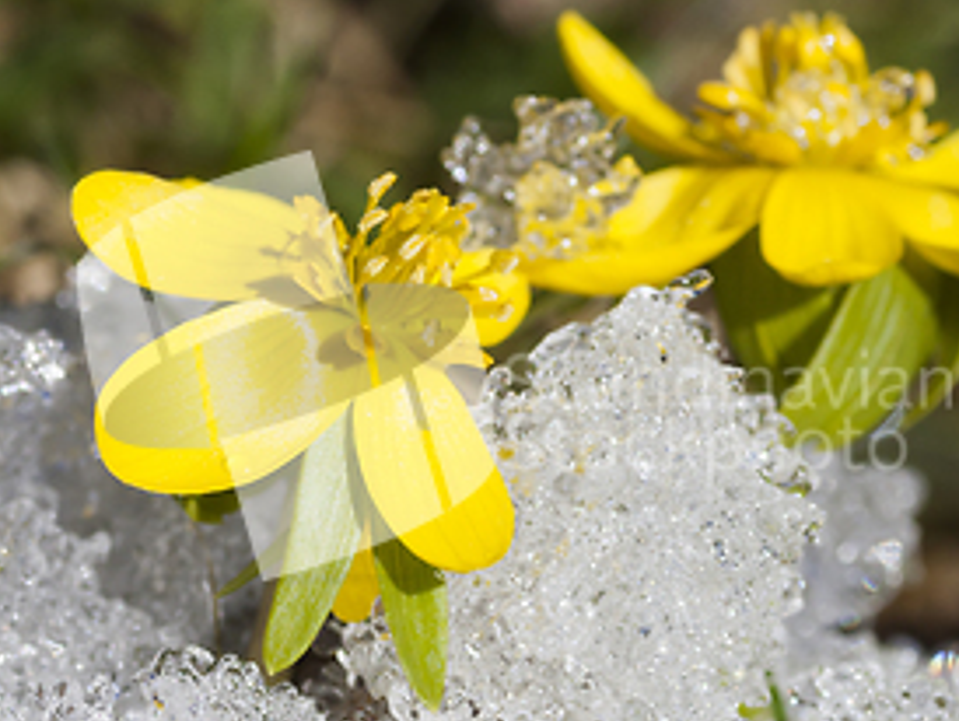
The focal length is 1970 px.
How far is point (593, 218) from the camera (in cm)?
14.2
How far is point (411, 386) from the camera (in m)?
0.124
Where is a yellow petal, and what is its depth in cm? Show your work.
Location: (225, 397)
Opposite edges: (103, 449), (362, 358)
Apparent size = √((362 - 103)² + (449 - 358)²) = 275 px
Real size ≈ 1.7 cm
Distance = focal length · real size / apparent size = 1970 · 1.7 / 275 = 12.2 cm
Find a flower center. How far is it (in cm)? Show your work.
Location: (813, 99)
Opposite edges: (698, 89), (943, 127)
Apparent size = √((943 - 698)² + (127 - 89)²) = 248 px
Real size ≈ 1.9 cm
Distance = focal length · real size / apparent size = 1970 · 1.9 / 248 = 15.1 cm
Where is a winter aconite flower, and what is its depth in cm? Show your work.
Location: (313, 390)
Opposite edges: (159, 180), (439, 698)
Apparent size = √((439 - 159)² + (698 - 180)²) = 589 px
Real size ≈ 3.7 cm
Distance = focal length · real size / apparent size = 1970 · 3.7 / 589 = 12.4 cm
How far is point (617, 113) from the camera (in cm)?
15.3
